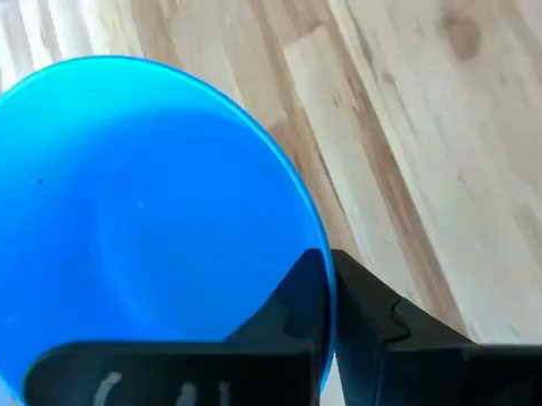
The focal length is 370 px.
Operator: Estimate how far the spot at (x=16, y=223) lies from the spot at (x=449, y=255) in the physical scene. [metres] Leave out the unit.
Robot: 0.216
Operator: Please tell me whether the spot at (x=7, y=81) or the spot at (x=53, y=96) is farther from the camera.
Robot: spot at (x=7, y=81)
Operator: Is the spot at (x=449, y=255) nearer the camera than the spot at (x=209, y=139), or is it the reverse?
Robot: spot at (x=209, y=139)
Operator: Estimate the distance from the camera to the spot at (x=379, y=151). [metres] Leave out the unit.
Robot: 0.240
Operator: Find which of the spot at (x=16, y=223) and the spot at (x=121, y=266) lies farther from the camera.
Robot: spot at (x=121, y=266)
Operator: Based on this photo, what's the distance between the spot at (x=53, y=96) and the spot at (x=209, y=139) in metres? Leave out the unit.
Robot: 0.048
